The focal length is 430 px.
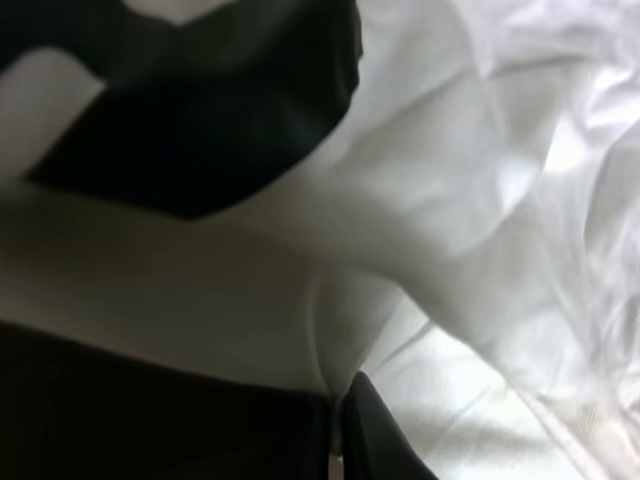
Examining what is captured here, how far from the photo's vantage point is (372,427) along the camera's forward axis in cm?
6.6

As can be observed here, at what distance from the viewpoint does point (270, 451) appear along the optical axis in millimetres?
61

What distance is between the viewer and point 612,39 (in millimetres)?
150

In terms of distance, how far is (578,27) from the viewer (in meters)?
0.14

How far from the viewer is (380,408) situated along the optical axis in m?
0.07
